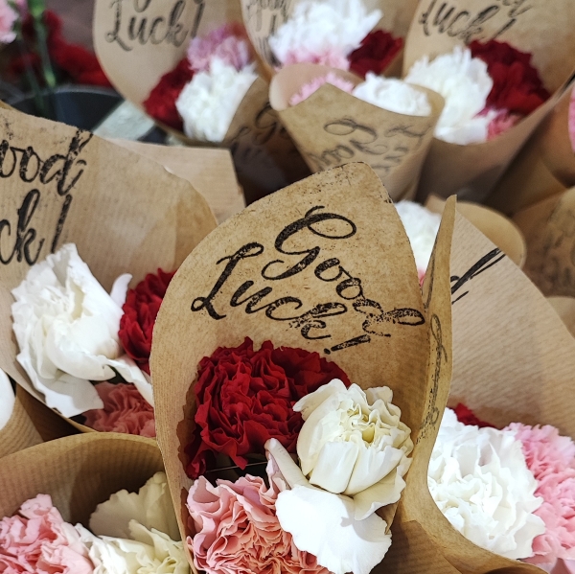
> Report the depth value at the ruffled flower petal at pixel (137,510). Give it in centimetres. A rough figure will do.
45
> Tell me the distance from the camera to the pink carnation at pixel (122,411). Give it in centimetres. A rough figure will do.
49
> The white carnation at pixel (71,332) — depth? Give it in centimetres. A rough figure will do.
47
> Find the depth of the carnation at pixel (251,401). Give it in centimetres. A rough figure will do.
41
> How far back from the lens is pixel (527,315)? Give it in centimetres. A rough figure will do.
46
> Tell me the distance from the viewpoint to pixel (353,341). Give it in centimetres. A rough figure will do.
44
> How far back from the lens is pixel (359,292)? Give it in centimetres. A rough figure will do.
43
